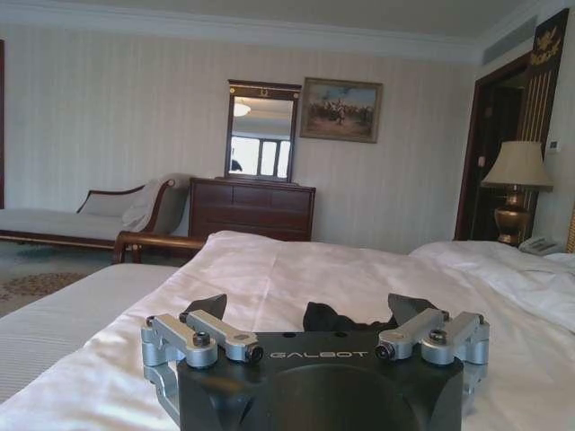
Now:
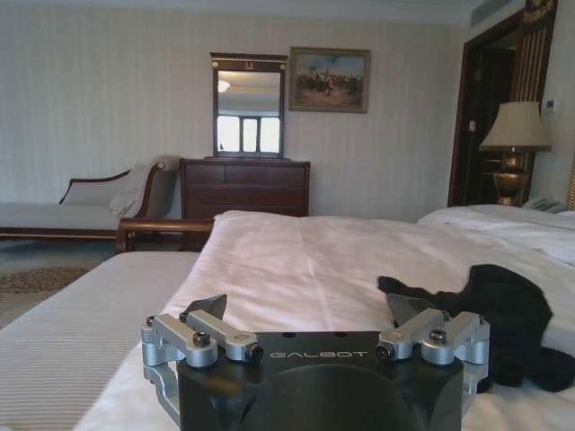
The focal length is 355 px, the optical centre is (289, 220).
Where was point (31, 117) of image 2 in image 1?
[60, 131]
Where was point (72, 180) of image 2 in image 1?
[90, 192]
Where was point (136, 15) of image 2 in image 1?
[162, 43]
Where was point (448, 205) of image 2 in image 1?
[454, 238]
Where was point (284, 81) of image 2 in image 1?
[296, 109]
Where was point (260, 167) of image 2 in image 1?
[266, 190]
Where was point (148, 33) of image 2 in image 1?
[172, 60]
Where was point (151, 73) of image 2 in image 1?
[172, 96]
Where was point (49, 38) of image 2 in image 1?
[83, 61]
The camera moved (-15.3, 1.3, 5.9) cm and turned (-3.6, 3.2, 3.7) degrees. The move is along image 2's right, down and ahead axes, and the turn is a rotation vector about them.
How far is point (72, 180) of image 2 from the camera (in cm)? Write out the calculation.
Same point in image 1: (90, 192)
Lens distortion: small
Without the rotation = (90, 192) rotated by (3.6, -3.2, -3.7) degrees = (60, 182)
Shift in x = 60 − 72 = -12 px
Pixels from centre = 60 − 289 = -229 px
Depth = (focal length × move right − pixels from centre × move ahead) / shift = (355 × (-15.3) − (-229) × 5.9) / (-12) = (-5431.5 − (-1351.1)) / (-12) = -4080.4 / (-12) = 340.0 cm
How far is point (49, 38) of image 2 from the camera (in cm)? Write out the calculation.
Same point in image 1: (83, 61)
Lens distortion: small
Without the rotation = (83, 61) rotated by (3.6, -3.2, -3.7) degrees = (37, 42)
Shift in x = 37 − 49 = -12 px
Pixels from centre = 37 − 289 = -252 px
Depth = (focal length × move right − pixels from centre × move ahead) / shift = (355 × (-15.3) − (-252) × 5.9) / (-12) = (-5431.5 − (-1486.8)) / (-12) = -3944.7 / (-12) = 328.7 cm
